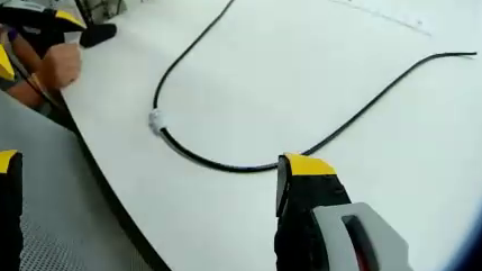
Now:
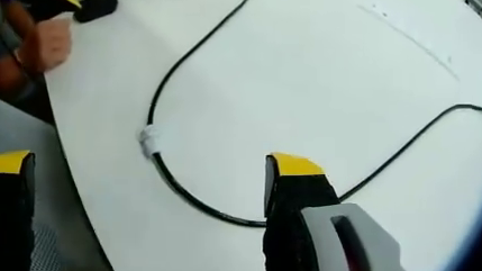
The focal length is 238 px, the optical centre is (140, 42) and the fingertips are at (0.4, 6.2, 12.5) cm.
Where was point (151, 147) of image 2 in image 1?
[158, 124]
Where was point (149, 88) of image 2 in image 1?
[152, 85]
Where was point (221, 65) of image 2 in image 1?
[210, 60]
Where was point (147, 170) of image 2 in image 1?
[157, 143]
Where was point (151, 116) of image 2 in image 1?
[155, 102]
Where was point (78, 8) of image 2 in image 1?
[84, 29]
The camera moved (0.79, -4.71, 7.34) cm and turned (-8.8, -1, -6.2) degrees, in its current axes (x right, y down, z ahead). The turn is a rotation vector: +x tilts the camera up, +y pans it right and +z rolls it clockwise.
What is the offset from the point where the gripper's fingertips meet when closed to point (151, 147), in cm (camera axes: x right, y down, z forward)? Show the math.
Match in image 1: (158, 124)
Lens distortion: small
With the camera's turn undone = (158, 124) rotated by (8.8, 1, 6.2) degrees = (155, 87)
Disparity in y = 87 - 147 = -60 px
Pixels from centre = 87 - 42 = 45 px
Depth = (focal length · move down - pixels from centre · move ahead) / disparity = (238 · (-4.71) - 45 · 7.34) / (-60) = (-1120.98 - 330.3) / (-60) = -1451.28 / (-60) = 24.2 cm
Right of the camera ≈ 1.1 cm
Down from the camera ≈ 11.5 cm
From the fingertips = (right, down, depth) - fingertips = (1.1, 11.5, 24.2) - (0.4, 6.2, 12.5) = (0.7, 5.3, 11.7) cm
Would the fingertips close on that exact spot? no
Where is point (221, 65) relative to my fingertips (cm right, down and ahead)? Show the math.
Match in image 1: (210, 60)
Lens distortion: small
With the camera's turn undone = (210, 60) rotated by (8.8, 1, 6.2) degrees = (214, 31)
Disparity in y = 31 - 65 = -34 px
Pixels from centre = 31 - 42 = -11 px
Depth = (focal length · move down - pixels from centre · move ahead) / disparity = (238 · (-4.71) - (-11) · 7.34) / (-34) = (-1120.98 - (-80.74)) / (-34) = -1040.24 / (-34) = 30.6 cm
Right of the camera ≈ 10.9 cm
Down from the camera ≈ 3.2 cm
From the fingertips = (right, down, depth) - fingertips = (10.9, 3.2, 30.6) - (0.4, 6.2, 12.5) = (10.5, -3.0, 18.1) cm
Would the fingertips close on that exact spot? no
